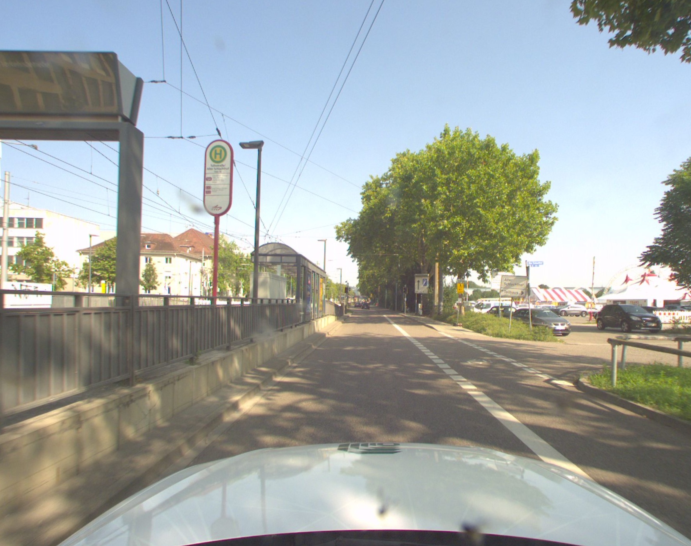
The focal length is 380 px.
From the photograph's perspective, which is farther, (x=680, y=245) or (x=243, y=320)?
(x=680, y=245)

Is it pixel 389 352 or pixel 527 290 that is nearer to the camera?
pixel 389 352

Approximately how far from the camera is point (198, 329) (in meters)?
5.69

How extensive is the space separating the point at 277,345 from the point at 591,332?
60.5 ft

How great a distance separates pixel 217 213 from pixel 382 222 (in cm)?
3106

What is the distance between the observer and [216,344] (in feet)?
20.5

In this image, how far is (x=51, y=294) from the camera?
2131 centimetres

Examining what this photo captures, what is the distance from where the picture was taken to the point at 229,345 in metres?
6.81

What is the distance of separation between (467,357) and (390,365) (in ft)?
7.69

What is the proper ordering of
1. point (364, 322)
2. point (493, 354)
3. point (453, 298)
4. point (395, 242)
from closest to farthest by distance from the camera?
point (493, 354)
point (364, 322)
point (453, 298)
point (395, 242)

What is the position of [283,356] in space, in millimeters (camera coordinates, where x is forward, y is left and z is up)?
(9341, 1520, -2041)

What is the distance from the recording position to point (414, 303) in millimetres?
50438

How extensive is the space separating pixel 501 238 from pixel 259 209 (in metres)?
15.1

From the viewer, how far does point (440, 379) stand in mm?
6947

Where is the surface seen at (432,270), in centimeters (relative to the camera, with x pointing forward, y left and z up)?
(4056, -937, 21)

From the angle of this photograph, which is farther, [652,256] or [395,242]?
[395,242]

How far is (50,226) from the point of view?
81.0 m

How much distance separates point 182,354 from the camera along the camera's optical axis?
5142mm

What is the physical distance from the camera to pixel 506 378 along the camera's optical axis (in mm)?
6935

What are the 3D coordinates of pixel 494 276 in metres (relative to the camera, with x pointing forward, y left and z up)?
(21.42, -8.58, -0.19)

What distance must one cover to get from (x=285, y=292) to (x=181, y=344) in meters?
7.71

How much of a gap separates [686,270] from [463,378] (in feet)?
69.8

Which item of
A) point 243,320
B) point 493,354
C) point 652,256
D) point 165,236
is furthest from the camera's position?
point 165,236
